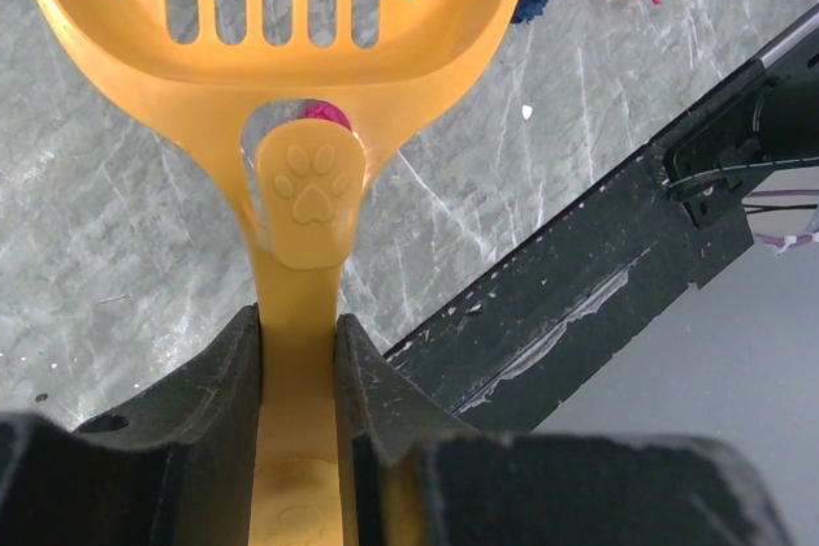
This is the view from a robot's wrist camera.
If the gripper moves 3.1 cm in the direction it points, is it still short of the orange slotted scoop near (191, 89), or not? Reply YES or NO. NO.
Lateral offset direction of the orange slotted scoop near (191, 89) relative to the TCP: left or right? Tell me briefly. Left, I think.
